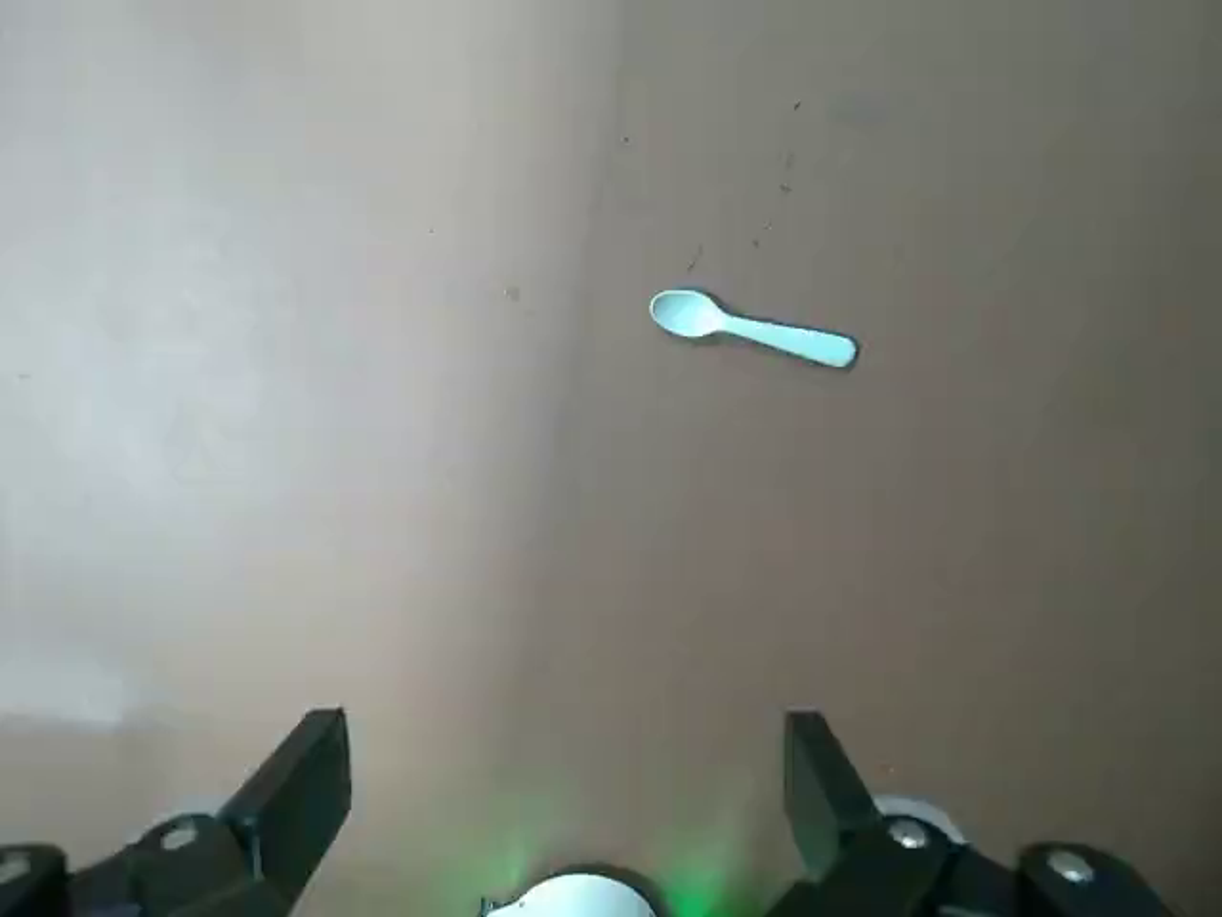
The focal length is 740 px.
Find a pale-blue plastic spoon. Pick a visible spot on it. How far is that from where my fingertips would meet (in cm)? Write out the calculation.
Where the fingertips would meet: pixel (573, 720), depth ≈ 15.6 cm
Pale-blue plastic spoon: pixel (751, 333), depth ≈ 55.6 cm
Forward = object depth - fingertip depth = 55.6 - 15.6 = 40.0 cm
Right of the fingertips ≈ 11.2 cm
Down from the fingertips ≈ -15.1 cm
Straight-line distance = √(forward² + right² + down²) = √(40.0² + 11.2² + (-15.1)²) = 44.2 cm
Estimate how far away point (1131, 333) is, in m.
0.552
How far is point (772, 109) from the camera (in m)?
0.518
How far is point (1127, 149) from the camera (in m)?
0.520
